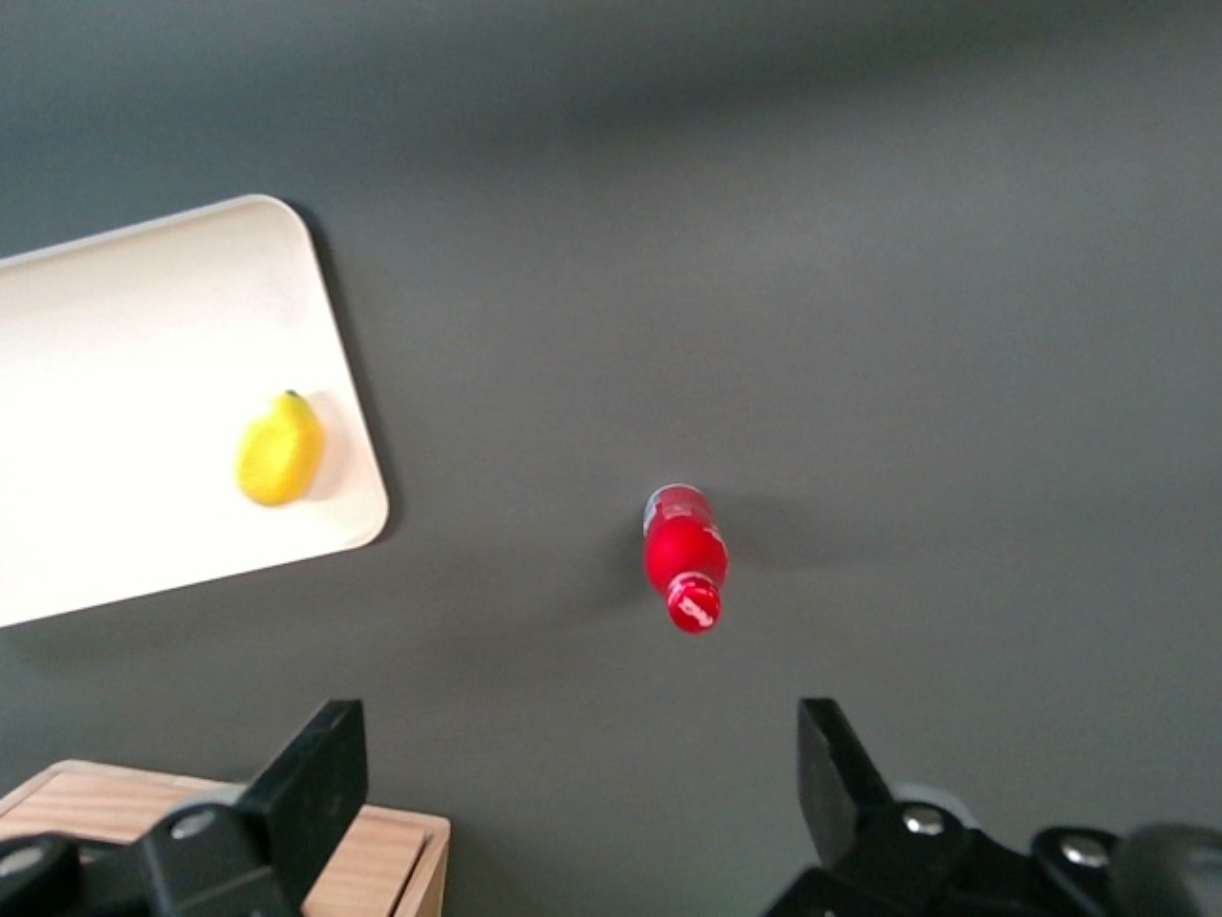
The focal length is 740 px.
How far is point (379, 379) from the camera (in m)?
0.539
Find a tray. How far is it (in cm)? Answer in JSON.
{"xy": [115, 365], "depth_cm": 53.9}
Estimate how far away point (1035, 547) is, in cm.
55.6
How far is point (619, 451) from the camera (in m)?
0.547
